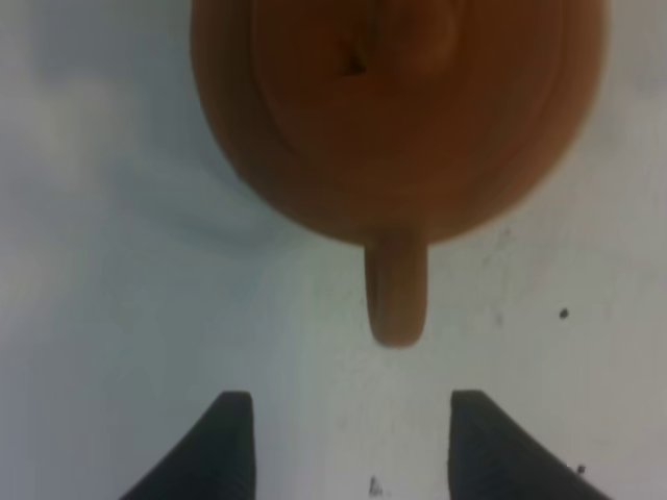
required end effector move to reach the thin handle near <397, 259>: right 1.0 cm, up 2.0 cm, forward 2.6 cm
